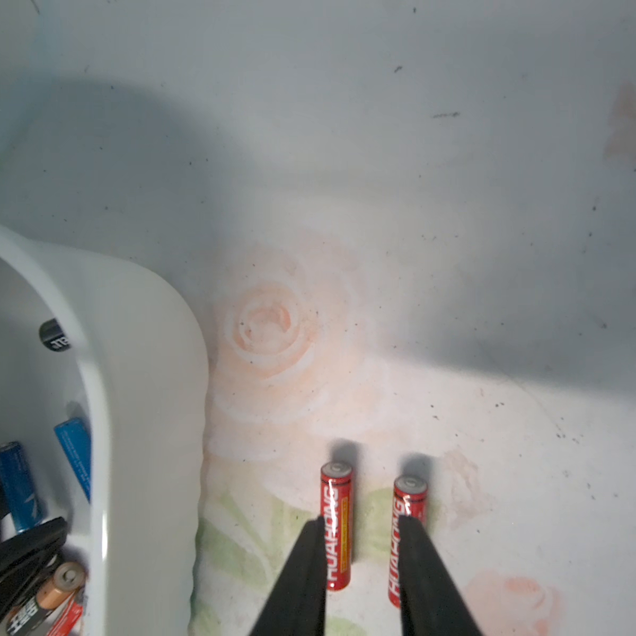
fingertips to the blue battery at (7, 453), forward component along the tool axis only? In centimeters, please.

That'd be 7.0 cm.

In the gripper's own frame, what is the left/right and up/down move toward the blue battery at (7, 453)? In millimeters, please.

To center the blue battery at (7, 453) on the tool axis, the gripper moves 174 mm to the left and 46 mm down.

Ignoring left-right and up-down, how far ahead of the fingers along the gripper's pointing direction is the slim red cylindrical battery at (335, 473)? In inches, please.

1.7 in along the approach axis.

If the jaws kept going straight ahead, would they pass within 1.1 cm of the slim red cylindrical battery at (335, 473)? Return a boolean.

false

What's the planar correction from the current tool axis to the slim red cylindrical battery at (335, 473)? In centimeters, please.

Shift 0.6 cm to the left and 2.7 cm down.

